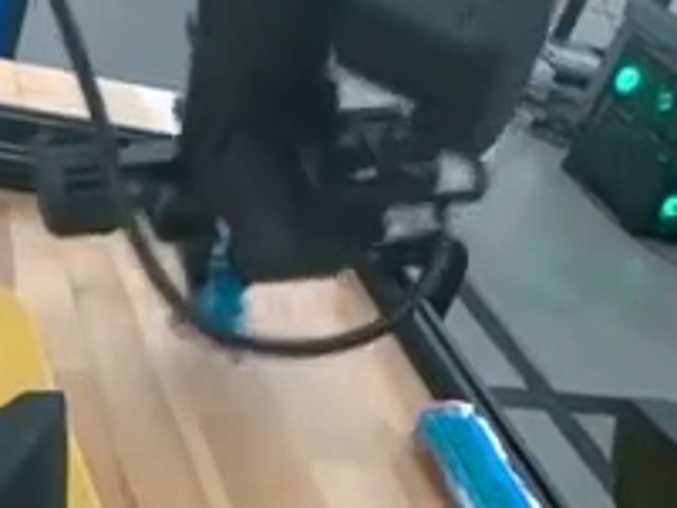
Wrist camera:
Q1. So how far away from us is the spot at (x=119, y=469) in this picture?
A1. Maybe 45.9 centimetres.

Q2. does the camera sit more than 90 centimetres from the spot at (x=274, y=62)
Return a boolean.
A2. False

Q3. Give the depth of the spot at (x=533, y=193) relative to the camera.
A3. The camera is 348.0 centimetres from the spot at (x=533, y=193).

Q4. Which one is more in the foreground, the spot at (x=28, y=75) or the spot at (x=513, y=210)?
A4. It's the spot at (x=28, y=75).

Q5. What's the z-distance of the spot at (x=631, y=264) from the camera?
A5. Close to 327.8 centimetres.

